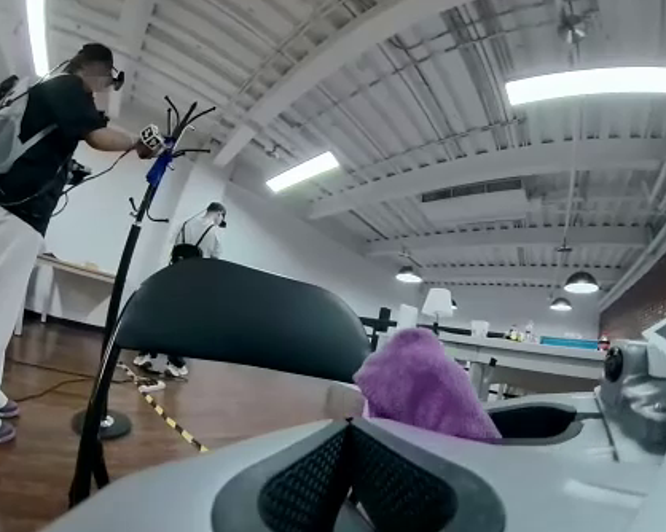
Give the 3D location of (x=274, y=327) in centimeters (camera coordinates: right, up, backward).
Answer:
(-10.0, -10.3, -39.6)

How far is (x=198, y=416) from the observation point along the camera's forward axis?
3.975 feet

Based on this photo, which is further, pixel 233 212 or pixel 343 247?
pixel 343 247

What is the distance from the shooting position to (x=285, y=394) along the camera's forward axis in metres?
2.103

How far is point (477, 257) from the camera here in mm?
4553

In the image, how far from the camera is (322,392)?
2391 mm

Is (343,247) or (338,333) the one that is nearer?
(338,333)

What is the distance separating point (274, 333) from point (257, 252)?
11.829 ft

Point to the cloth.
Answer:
[424,383]

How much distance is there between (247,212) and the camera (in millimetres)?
3727

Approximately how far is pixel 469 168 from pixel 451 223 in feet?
3.869

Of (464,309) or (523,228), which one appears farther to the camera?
(464,309)

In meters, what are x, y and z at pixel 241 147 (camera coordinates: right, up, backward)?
(-1.140, 1.512, -2.864)

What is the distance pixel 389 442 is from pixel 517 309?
18.545ft

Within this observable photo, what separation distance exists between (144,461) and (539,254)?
582.4 centimetres

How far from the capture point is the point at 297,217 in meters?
4.306

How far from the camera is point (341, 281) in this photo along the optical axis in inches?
189.98

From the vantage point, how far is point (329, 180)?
378.7 centimetres
